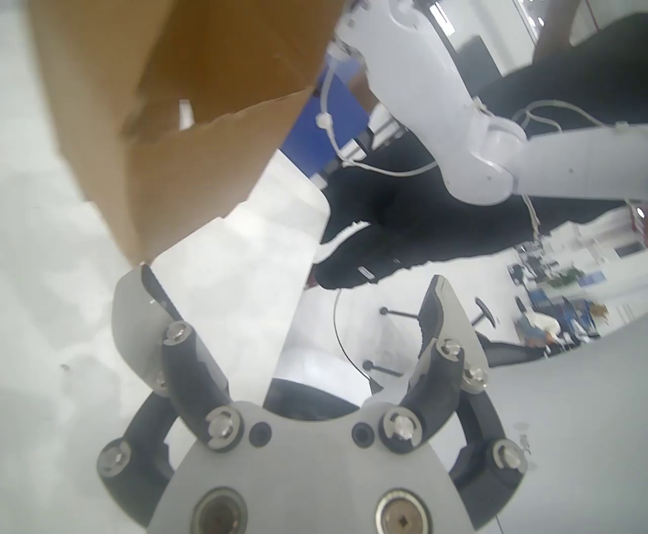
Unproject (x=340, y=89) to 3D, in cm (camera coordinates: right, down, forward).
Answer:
(6.2, -42.3, 56.2)

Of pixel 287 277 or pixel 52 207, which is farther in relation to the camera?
pixel 287 277

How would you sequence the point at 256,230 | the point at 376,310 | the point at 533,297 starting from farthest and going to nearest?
1. the point at 533,297
2. the point at 376,310
3. the point at 256,230

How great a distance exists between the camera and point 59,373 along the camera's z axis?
0.658 feet

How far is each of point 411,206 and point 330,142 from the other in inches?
10.87

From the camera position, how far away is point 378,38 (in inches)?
8.98

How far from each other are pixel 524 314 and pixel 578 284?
4.034 feet

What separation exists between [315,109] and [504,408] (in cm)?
67.3

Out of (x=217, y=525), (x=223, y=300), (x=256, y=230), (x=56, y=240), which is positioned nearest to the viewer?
(x=217, y=525)

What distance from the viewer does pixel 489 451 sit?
6.4 cm

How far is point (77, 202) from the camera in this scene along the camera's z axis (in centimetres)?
25.7

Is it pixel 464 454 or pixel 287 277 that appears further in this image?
pixel 287 277

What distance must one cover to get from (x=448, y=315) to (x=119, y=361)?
11.64 inches

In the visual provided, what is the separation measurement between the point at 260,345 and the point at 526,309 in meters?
6.74

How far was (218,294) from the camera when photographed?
0.33 meters

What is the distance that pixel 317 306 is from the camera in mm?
1385

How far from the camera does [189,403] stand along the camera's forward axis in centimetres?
6.2

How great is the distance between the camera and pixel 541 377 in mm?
227

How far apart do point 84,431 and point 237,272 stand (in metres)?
0.23

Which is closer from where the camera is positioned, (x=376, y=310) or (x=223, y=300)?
(x=223, y=300)

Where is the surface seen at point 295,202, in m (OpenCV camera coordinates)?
(-0.041, -0.138, 0.517)

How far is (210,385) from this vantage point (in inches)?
2.67

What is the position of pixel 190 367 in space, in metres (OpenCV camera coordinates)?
(-0.036, 0.029, 0.069)
